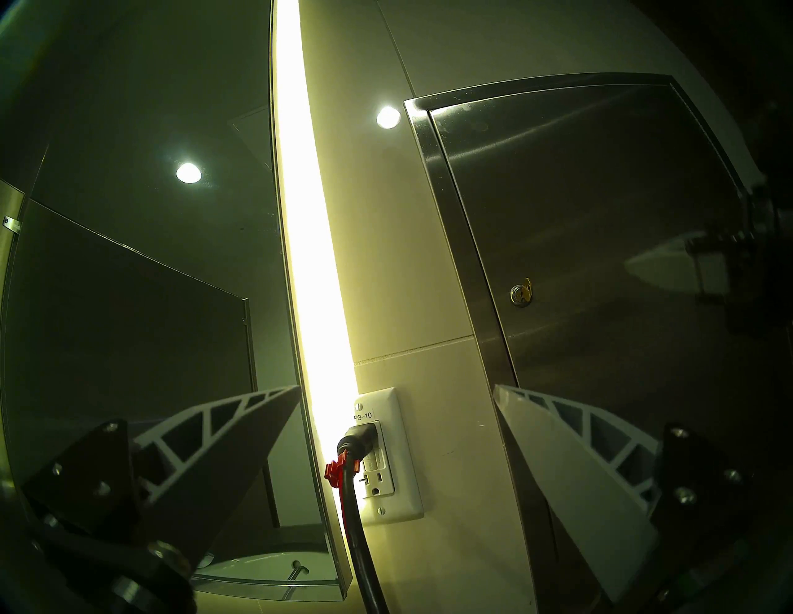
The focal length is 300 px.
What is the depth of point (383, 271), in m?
0.31
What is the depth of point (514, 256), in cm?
29.5
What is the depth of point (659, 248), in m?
0.28
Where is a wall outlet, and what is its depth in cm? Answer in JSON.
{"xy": [387, 454], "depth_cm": 26.5}
